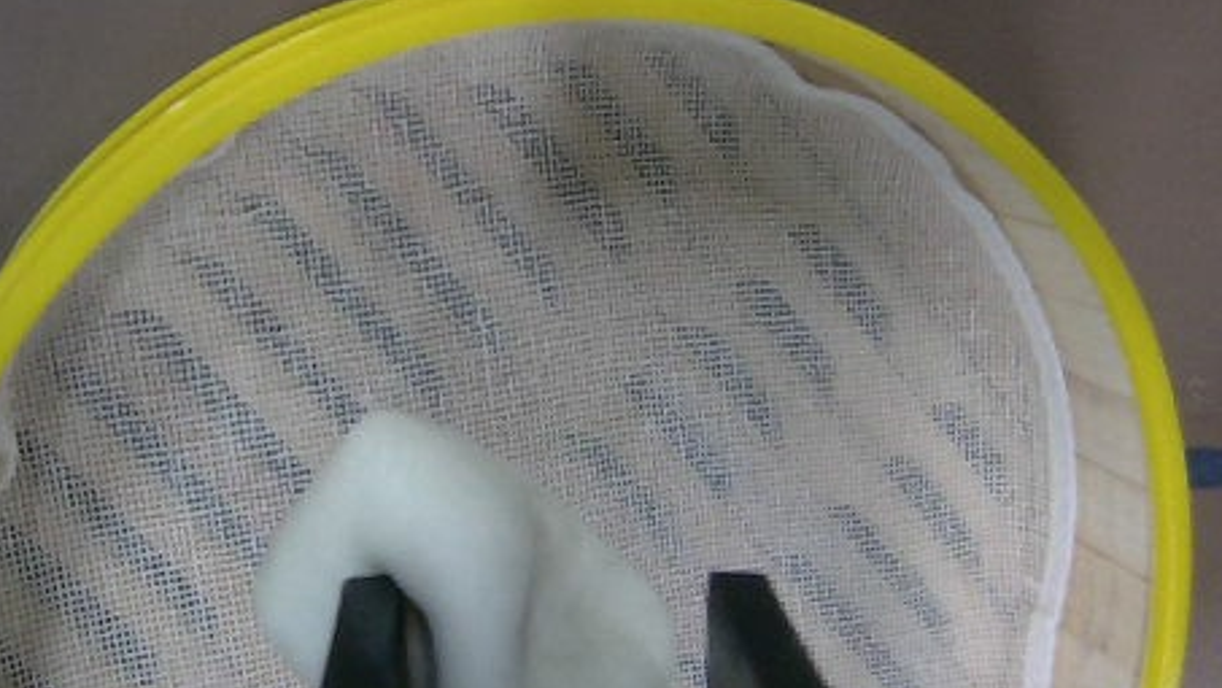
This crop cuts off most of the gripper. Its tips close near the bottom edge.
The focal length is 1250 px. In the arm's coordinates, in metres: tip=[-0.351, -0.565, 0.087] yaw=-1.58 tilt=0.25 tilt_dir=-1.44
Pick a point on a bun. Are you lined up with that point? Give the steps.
Bun: at (519, 592)
Where the gripper would land: (539, 635)
Error right in the picture: about -0.004 m
Error up in the picture: about 0.007 m
Picture right, in the arm's axes = (cos(yaw), sin(yaw)) = (cos(-1.58), sin(-1.58)) = (-0.009, -1.000)
Picture up, in the arm's axes = (-sin(yaw), cos(yaw)) = (1.000, -0.009)
Move = error right * picture right + error up * picture up = -0.004 * (-0.009, -1.000) + 0.007 * (1.000, -0.009) = (0.007, 0.004) m
Target = tip + move = (-0.351, -0.565) + (0.007, 0.004) = (-0.344, -0.561) m
Distance to move = sqrt(0.007^2 + 0.004^2) = 0.008 m
Lined up (within 0.02 m)? 0.008 < 0.02, so yes
